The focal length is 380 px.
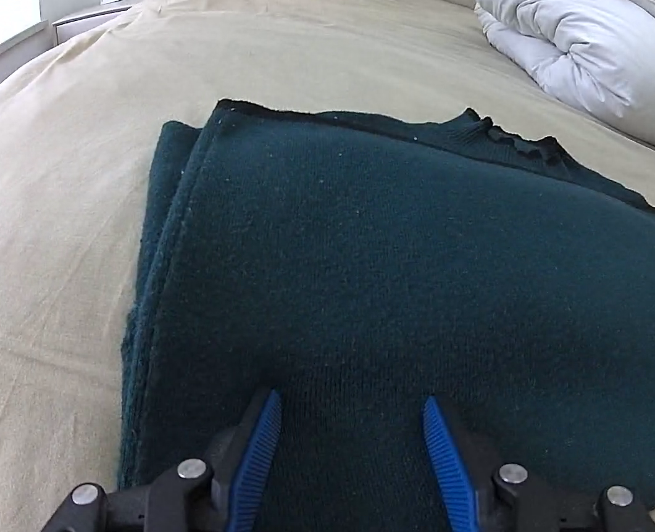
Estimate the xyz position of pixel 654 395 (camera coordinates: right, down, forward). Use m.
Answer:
(0.154, 0.057, 0.120)

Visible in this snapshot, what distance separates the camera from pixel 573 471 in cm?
9.6

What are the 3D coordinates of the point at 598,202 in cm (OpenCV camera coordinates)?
(19.1, -5.1, 21.6)

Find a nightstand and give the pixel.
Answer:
[90, 13]

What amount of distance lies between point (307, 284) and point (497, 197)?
12.4 cm

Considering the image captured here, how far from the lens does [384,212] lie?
0.164 meters

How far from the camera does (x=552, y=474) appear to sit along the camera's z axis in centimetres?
9.5

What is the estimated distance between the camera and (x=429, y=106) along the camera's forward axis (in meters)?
0.304

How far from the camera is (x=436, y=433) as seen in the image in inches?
3.65

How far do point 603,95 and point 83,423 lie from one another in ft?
2.214

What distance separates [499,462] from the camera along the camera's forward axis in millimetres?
72

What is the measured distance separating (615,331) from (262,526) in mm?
171

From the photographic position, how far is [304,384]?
11.0 cm

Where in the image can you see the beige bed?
(10, 276)

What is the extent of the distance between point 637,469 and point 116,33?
70.6 centimetres

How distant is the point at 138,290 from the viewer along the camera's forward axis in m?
0.125

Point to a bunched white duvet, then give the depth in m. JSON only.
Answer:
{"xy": [596, 40], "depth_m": 0.383}

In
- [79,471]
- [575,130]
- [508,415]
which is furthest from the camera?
[575,130]

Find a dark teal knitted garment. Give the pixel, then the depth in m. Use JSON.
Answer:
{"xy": [411, 276], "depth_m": 0.143}

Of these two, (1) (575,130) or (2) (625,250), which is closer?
(2) (625,250)
